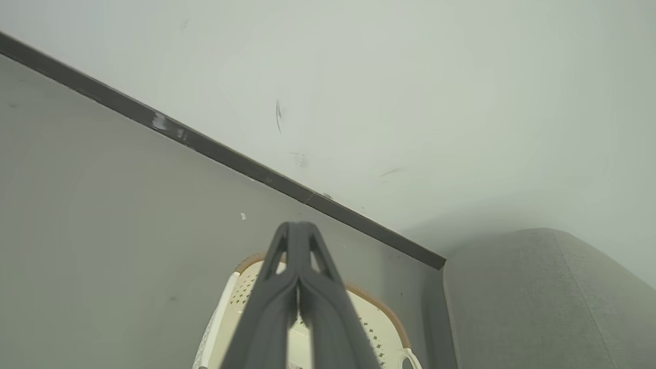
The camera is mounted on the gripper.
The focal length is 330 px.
Query: Looking at this photo, what's the depth of pixel (548, 105)?
Result: 55.1 centimetres
Query: In this image, which is closer: pixel (360, 168) or pixel (77, 175)?
Result: Pixel (77, 175)
Query: what is distance of pixel (298, 163) to the camera
Result: 69.5 centimetres
Query: How far away does pixel (8, 365) sit from the point where this was shot?
Result: 33.4 centimetres
Query: Depth to pixel (119, 333), please.
Result: 42.1 centimetres
Query: What's the depth to pixel (418, 158)?
Result: 65.5 centimetres
